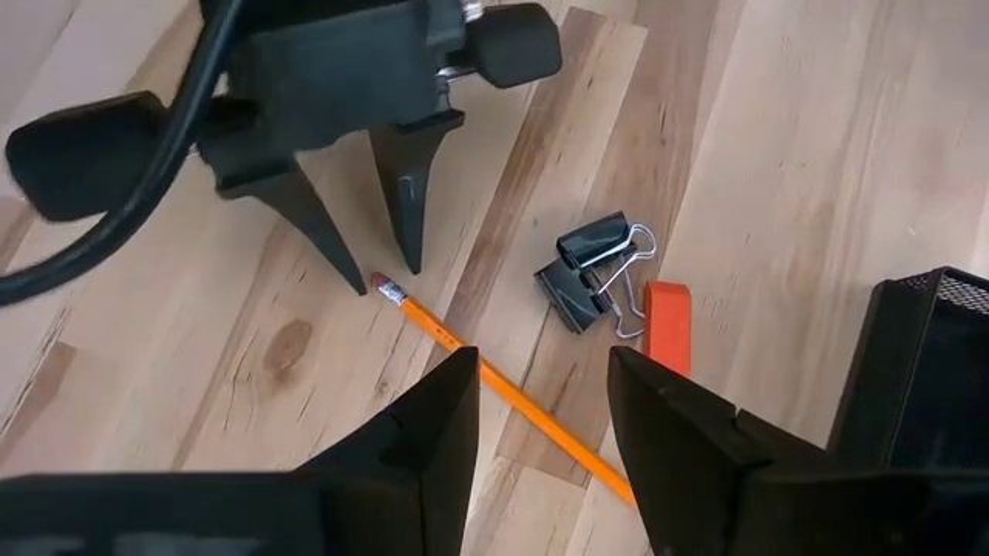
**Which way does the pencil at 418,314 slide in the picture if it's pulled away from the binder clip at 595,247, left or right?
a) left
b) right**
a

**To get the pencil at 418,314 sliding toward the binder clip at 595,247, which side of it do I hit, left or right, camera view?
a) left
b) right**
a

